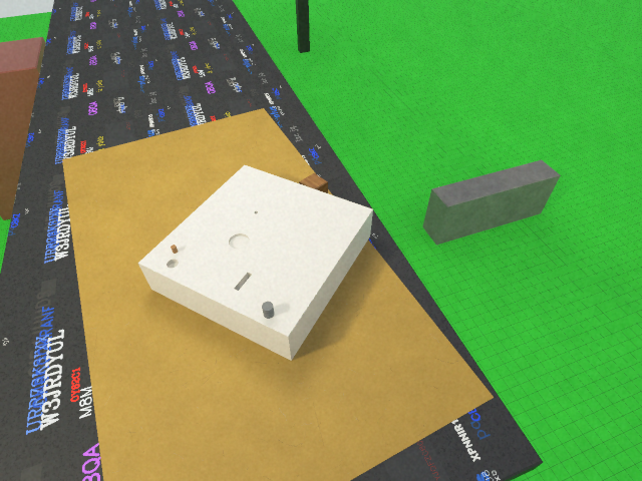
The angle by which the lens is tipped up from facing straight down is 43 degrees.
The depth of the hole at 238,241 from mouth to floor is 0.5 cm.
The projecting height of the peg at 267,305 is 1.5 cm.
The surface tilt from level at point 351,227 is 1 degree.
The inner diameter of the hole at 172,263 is 1.4 cm.
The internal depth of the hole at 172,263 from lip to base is 0.7 cm.
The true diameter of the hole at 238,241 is 2.6 cm.
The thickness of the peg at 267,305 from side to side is 1.2 cm.
